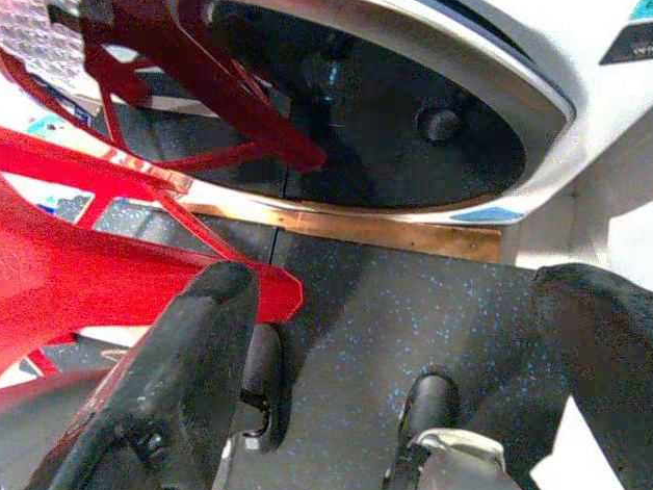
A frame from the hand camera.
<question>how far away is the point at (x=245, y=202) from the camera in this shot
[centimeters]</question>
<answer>71.8 cm</answer>
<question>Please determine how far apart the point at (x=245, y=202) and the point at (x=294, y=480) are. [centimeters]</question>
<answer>44.2 cm</answer>
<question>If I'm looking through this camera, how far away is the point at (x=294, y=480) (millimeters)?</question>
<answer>614 mm</answer>
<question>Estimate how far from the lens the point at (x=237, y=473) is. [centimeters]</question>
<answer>63.6 cm</answer>
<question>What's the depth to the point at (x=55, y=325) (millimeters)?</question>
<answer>311 mm</answer>
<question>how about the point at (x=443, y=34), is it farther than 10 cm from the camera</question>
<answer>yes</answer>
